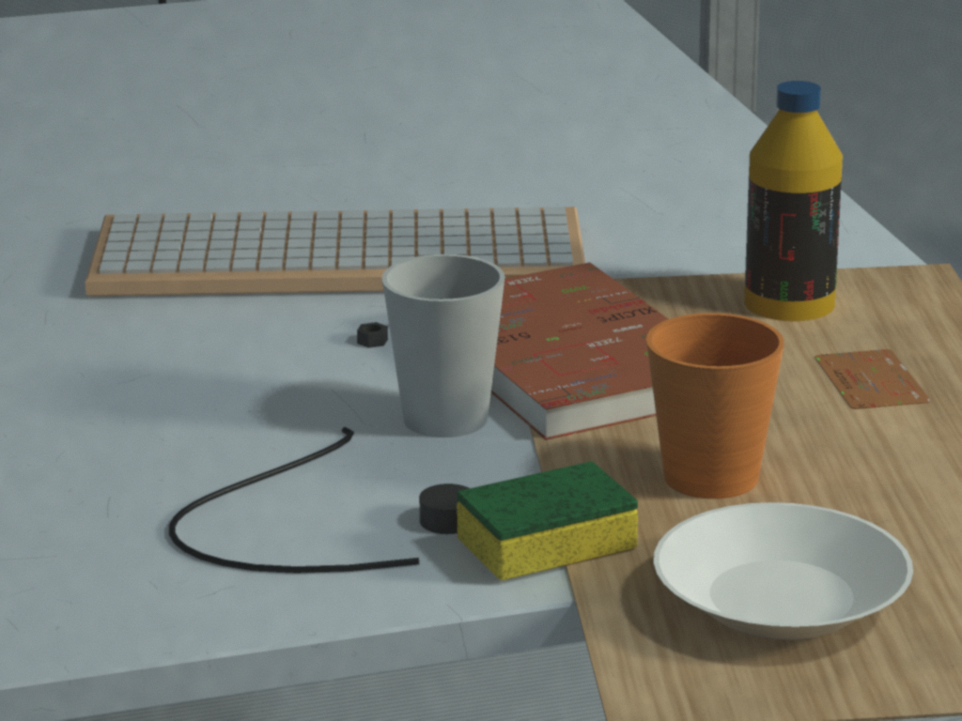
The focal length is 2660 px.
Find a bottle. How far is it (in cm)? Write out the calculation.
Pixel: (793, 211)
Edge pixels: (789, 320), (799, 80)
Size in pixels = sqrt((799 - 789)^2 + (320 - 80)^2) = 240 px
Actual size: about 16.7 cm
Distance = focal length * actual size / size in pixels = 2660 * 16.7 / 240 = 185.1 cm
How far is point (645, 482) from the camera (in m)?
1.624
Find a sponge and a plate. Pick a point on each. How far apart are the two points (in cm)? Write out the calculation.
Sponge: at (547, 520), depth: about 151.0 cm
Plate: at (783, 568), depth: about 151.5 cm
Difference in the image plane: about 13.7 cm
Depth difference = 151.5 - 151.0 = 0.5 cm
Total distance = sqrt(difference in the image plane^2 + depth difference^2) = sqrt(13.7^2 + 0.5^2) = 13.7 cm
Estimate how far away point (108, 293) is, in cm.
189.6
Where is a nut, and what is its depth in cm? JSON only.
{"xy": [372, 334], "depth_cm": 181.3}
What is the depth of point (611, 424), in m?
1.696
